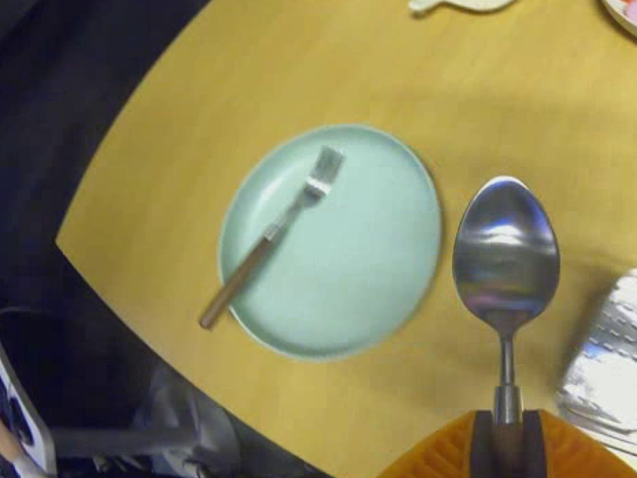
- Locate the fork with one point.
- column 271, row 234
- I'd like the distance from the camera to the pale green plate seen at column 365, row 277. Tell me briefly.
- Somewhere near 357 mm.
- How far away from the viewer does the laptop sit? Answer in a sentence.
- I can't answer that: there isn't a laptop in the photo.
